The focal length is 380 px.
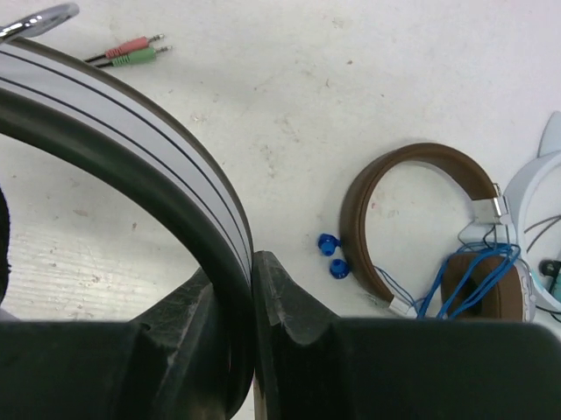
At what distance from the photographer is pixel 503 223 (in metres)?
0.34

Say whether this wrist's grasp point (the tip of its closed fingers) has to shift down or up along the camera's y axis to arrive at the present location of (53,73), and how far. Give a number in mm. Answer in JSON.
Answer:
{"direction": "up", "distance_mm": 49}

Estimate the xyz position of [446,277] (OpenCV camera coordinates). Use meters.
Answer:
(0.154, 0.063, 0.367)

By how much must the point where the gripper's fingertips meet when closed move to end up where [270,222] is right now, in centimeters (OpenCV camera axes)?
(0.6, -0.7, 18.3)

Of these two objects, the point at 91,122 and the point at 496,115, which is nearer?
the point at 91,122

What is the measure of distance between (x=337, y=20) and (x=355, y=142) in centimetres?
10.9

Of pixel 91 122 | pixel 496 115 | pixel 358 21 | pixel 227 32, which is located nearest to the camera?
pixel 91 122

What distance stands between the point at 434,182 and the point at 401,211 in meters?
0.04

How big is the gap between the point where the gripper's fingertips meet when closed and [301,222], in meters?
0.20

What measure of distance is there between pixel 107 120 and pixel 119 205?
233mm

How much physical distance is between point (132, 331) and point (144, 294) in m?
0.29

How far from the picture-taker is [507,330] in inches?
1.39

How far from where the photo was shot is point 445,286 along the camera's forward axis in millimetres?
368

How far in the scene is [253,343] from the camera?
0.337ft

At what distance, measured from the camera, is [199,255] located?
0.287 feet

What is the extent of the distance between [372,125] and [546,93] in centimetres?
19.9

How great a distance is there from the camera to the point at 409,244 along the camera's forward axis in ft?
1.22

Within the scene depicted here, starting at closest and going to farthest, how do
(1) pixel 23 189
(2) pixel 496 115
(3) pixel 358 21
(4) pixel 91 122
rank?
(4) pixel 91 122
(1) pixel 23 189
(3) pixel 358 21
(2) pixel 496 115

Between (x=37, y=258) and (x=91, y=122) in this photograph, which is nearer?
(x=91, y=122)

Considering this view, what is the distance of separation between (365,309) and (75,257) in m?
0.26

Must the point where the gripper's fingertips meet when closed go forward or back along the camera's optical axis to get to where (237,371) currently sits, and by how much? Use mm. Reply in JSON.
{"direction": "back", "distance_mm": 45}

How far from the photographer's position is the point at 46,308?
0.28 m

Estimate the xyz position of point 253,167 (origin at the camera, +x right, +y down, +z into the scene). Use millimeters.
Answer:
(-23, -36, 326)

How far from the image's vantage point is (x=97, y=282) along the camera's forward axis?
0.965 ft

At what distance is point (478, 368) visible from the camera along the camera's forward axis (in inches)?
1.28

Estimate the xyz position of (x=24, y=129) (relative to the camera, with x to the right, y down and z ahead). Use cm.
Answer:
(-5.0, -1.6, 7.0)

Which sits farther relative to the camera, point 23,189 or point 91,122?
point 23,189
